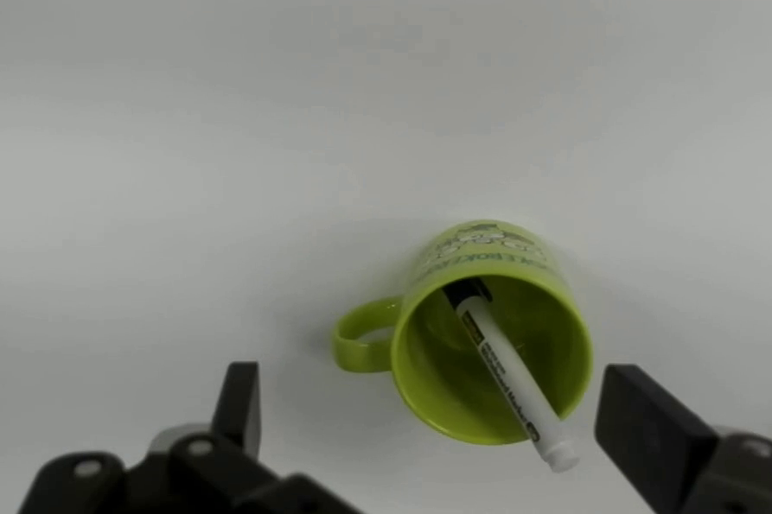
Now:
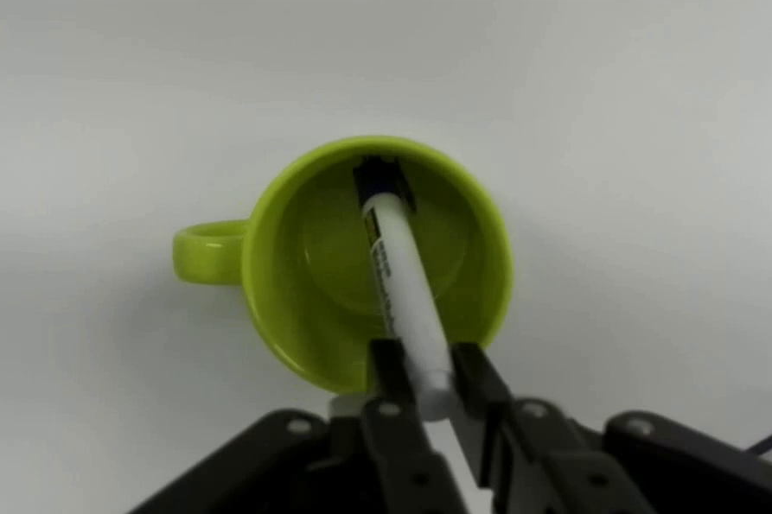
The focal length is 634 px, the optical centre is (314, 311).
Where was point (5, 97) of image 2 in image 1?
[185, 182]
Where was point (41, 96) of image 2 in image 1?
[213, 181]
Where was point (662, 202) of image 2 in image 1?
[728, 250]
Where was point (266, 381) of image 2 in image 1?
[395, 392]
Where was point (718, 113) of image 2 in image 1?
out of view
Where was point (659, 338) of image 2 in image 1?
[724, 357]
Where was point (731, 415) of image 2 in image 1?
out of view
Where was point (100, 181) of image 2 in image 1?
[261, 244]
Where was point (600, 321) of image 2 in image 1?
[674, 344]
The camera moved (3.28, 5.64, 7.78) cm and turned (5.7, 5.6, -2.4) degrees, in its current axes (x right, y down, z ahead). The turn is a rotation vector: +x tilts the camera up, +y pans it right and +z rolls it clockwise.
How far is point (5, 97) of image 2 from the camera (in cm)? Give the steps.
Match in image 1: (185, 182)
Lens distortion: small
With the camera's turn undone = (185, 182) rotated by (-5.7, -5.6, 2.4) degrees = (126, 238)
Shift in y = 238 - 97 = 141 px
Pixels from centre = 238 - 311 = -73 px
Depth = (focal length · move down - pixels from centre · move ahead) / shift = (634 · 5.64 - (-73) · 7.78) / 141 = (3575.76 - (-567.94)) / 141 = 4143.7 / 141 = 29.4 cm
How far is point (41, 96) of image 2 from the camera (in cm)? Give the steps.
Match in image 1: (213, 181)
Lens distortion: small
With the camera's turn undone = (213, 181) rotated by (-5.7, -5.6, 2.4) degrees = (155, 238)
Shift in y = 238 - 96 = 142 px
Pixels from centre = 238 - 311 = -73 px
Depth = (focal length · move down - pixels from centre · move ahead) / shift = (634 · 5.64 - (-73) · 7.78) / 142 = (3575.76 - (-567.94)) / 142 = 4143.7 / 142 = 29.2 cm
